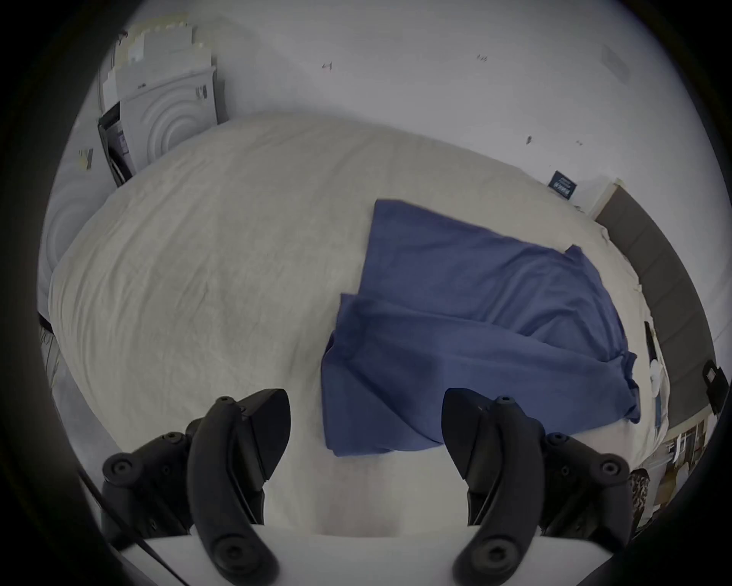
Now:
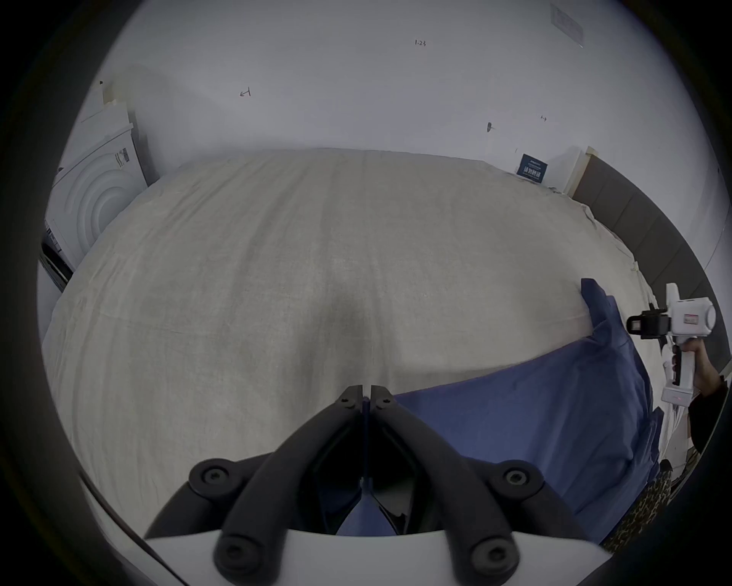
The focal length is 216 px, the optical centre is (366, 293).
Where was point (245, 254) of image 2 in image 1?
[330, 170]
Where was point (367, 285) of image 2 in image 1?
[415, 202]
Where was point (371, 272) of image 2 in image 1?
[418, 197]
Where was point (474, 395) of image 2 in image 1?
[478, 271]
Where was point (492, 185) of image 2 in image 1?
[519, 184]
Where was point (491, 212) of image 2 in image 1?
[511, 197]
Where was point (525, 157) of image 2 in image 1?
[557, 173]
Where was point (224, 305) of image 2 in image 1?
[315, 190]
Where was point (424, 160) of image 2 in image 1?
[467, 153]
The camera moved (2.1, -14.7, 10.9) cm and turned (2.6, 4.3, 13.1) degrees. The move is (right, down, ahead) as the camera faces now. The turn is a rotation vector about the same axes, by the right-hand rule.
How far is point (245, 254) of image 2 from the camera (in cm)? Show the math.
In image 1: (330, 170)
Lens distortion: too large to triangulate
Depth ≈ 27.5 cm
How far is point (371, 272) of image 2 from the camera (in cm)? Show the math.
In image 1: (418, 197)
Lens distortion: too large to triangulate
Depth ≈ 26.8 cm
